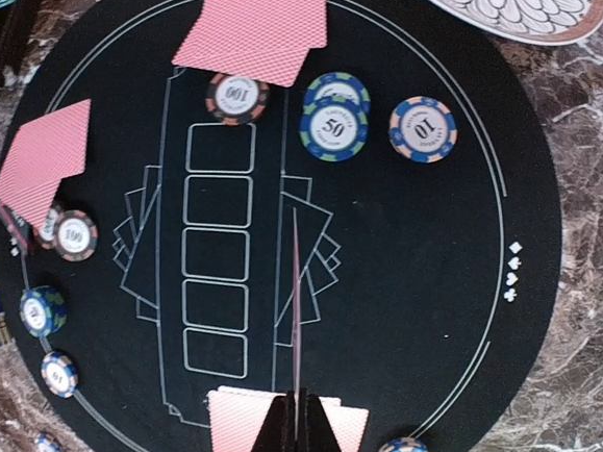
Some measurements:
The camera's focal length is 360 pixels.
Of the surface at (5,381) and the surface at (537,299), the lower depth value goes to the surface at (537,299).
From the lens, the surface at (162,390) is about 0.24 m away.
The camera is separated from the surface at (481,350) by 0.22 m.
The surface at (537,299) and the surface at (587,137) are 0.13 m apart.
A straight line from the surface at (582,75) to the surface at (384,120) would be 0.17 m long.
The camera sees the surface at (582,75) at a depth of 0.20 m.
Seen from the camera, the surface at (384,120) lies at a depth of 0.22 m.
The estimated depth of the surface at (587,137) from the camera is 0.20 m.
